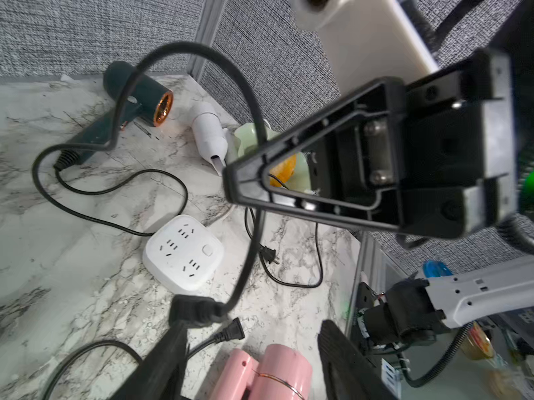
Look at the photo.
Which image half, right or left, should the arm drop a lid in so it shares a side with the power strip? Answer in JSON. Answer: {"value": "left"}
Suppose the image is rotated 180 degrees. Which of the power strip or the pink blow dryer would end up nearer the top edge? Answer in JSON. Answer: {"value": "the pink blow dryer"}
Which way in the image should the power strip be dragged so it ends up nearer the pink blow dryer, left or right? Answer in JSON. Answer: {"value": "right"}
